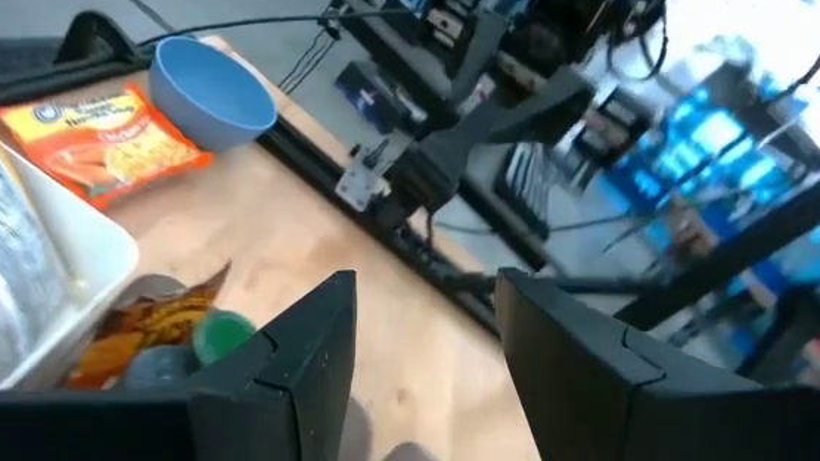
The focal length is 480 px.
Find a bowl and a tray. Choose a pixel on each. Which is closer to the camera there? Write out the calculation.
Bowl: at (210, 87), depth ~ 59.0 cm
Tray: at (78, 249), depth ~ 31.8 cm
Comparison: 31.8 < 59.0
Answer: tray
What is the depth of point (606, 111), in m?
0.335
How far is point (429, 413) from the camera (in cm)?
51.6
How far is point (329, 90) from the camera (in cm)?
333.7
